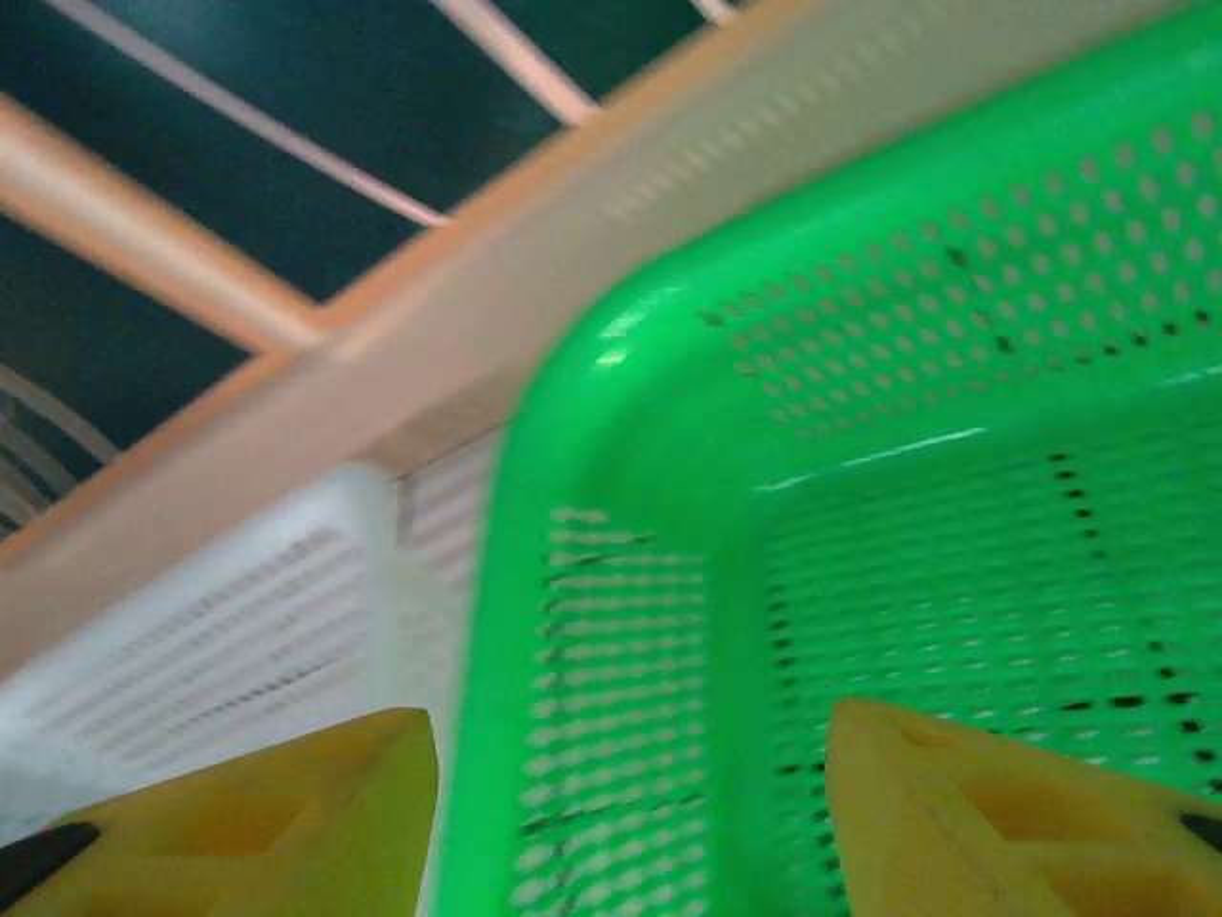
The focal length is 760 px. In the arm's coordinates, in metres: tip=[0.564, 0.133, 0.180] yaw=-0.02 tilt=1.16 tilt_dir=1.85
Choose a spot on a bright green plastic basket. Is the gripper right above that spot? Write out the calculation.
Bright green plastic basket: pixel (884, 444)
Going straight down, the gripper lands at: (963, 866)
Offset right in the image ≈ 0.011 m, after correcting for the viewing angle (in raw pixels, the point is left of the landing spot)
Offset up in the image ≈ 0.124 m
Image right, in the arm's axes = (cos(yaw), sin(yaw)) = (cos(-0.02), sin(-0.02)) = (1.000, -0.020)
Image up, in the arm's axes = (-sin(yaw), cos(yaw)) = (0.020, 1.000)
Move = offset right × image right + offset up × image up = 0.011 × (1.000, -0.020) + 0.124 × (0.020, 1.000) = (0.013, 0.124) m
Target = tip + move = (0.564, 0.133) + (0.013, 0.124) = (0.577, 0.257) m
Distance to move = √(0.013² + 0.124²) = 0.125 m
Lined up (within 0.02 m)? 0.125 ≥ 0.02, so no
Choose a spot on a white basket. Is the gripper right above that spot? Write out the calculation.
White basket: pixel (298, 625)
Going straight down, the gripper lands at: (963, 866)
Offset right in the image ≈ -0.243 m
Offset up in the image ≈ 0.109 m
Image right, in the arm's axes = (cos(yaw), sin(yaw)) = (cos(-0.02), sin(-0.02)) = (1.000, -0.020)
Image up, in the arm's axes = (-sin(yaw), cos(yaw)) = (0.020, 1.000)
Move = offset right × image right + offset up × image up = -0.243 × (1.000, -0.020) + 0.109 × (0.020, 1.000) = (-0.241, 0.114) m
Target = tip + move = (0.564, 0.133) + (-0.241, 0.114) = (0.323, 0.247) m
Distance to move = √((-0.241)² + 0.114²) = 0.267 m
Lined up (within 0.02 m)? 0.267 ≥ 0.02, so no
